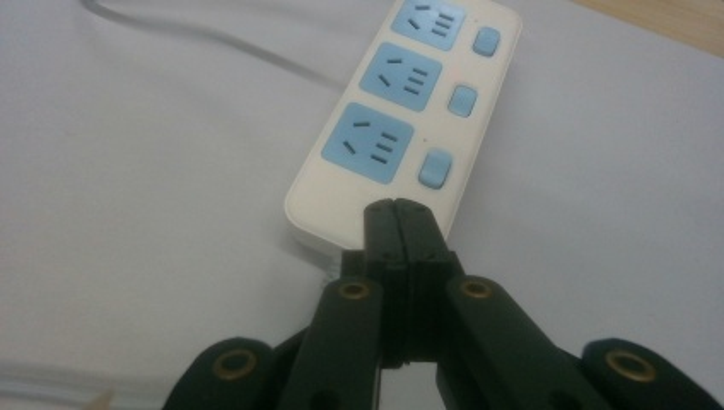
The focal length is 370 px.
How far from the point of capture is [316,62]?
0.22 metres

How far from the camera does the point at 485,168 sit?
20.5 cm

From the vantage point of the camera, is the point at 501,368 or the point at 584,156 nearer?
the point at 501,368

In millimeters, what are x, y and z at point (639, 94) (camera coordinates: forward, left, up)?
(232, -176, 70)

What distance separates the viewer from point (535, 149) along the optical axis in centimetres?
21.1

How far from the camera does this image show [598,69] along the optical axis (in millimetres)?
237

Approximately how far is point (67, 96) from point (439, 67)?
202 mm

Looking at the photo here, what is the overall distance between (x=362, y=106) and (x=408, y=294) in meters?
0.12

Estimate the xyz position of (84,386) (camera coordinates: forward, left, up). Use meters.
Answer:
(0.154, 0.116, -0.076)

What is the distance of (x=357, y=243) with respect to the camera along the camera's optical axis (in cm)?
15.4

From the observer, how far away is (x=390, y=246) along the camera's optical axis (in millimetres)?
87

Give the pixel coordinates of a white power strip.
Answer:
[376, 197]

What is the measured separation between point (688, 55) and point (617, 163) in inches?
4.30

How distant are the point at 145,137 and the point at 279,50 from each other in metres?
0.09

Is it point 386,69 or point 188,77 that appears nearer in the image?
point 386,69

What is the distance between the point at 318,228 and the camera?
0.508 ft

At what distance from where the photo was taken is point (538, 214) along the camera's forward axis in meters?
0.20

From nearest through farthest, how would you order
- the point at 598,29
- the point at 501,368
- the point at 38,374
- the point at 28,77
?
the point at 501,368
the point at 38,374
the point at 28,77
the point at 598,29
